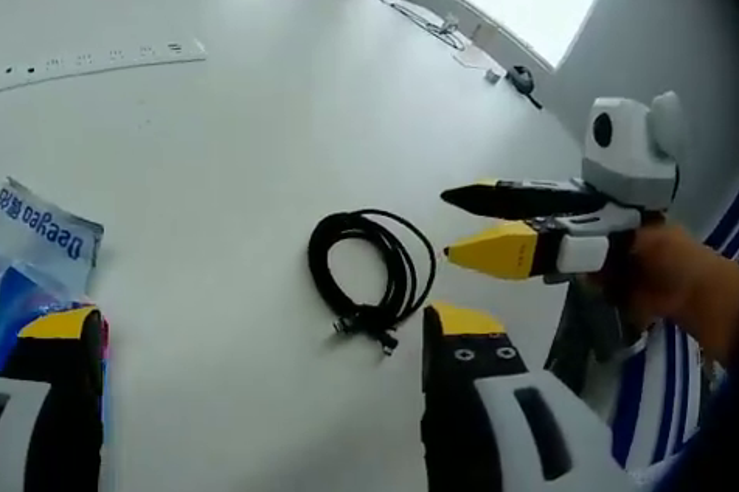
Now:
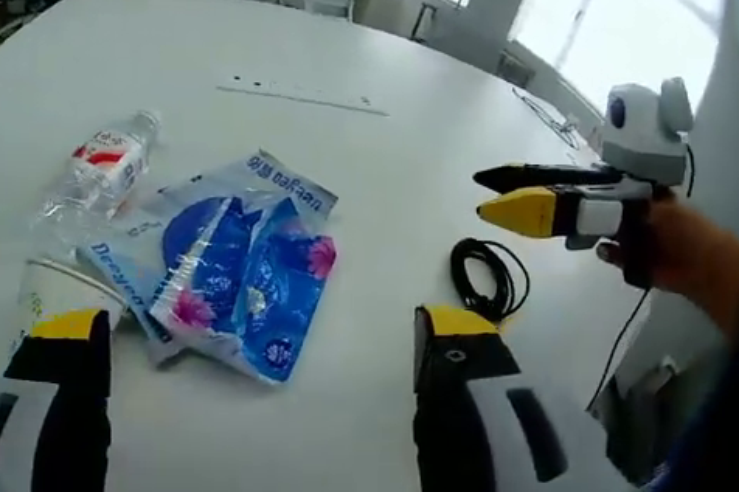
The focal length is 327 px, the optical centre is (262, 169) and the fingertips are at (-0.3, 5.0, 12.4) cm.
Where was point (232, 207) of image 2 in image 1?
out of view
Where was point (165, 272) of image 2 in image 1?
out of view
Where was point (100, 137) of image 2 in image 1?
out of view
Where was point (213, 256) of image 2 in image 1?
out of view
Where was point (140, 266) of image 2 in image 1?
out of view
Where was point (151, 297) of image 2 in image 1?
out of view
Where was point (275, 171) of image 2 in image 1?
[25, 205]
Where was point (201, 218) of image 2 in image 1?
out of view
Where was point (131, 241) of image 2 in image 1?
out of view
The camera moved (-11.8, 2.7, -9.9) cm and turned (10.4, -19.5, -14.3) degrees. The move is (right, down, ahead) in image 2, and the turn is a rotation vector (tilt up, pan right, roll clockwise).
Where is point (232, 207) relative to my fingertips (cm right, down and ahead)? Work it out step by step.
In image 1: out of view, so can't triangulate
Estimated depth: about 27.5 cm
Right of the camera = (x - centre x) * depth / focal length = (232 - 262) * 27.5 / 327 = -2.5 cm
Down from the camera = (y - centre y) * depth / focal length = (207 - 169) * 27.5 / 327 = 3.2 cm
Offset = (right, down, depth) - fingertips = (-2.5, 3.2, 27.5) - (-0.3, 5.0, 12.4) = (-2.2, -1.8, 15.1) cm
Would closing now pinch that exact spot? no
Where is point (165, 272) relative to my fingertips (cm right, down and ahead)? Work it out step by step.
In image 1: out of view, so can't triangulate
Estimated depth: about 23.3 cm
Right of the camera: about -7.4 cm
Down from the camera: about 7.9 cm
Offset = (right, down, depth) - fingertips = (-7.4, 7.9, 23.3) - (-0.3, 5.0, 12.4) = (-7.1, 2.9, 10.9) cm
Would closing now pinch that exact spot? no
